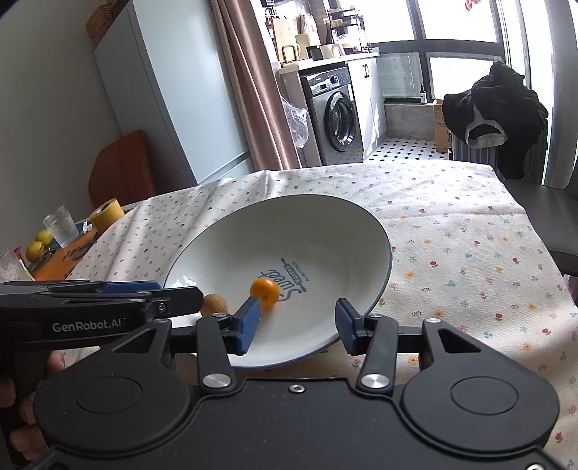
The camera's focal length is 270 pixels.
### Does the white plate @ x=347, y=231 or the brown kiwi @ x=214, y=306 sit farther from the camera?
white plate

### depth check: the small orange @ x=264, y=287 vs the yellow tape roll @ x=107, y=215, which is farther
yellow tape roll

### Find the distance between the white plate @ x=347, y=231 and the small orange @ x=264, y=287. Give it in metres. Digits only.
0.10

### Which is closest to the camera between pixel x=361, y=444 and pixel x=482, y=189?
pixel x=361, y=444

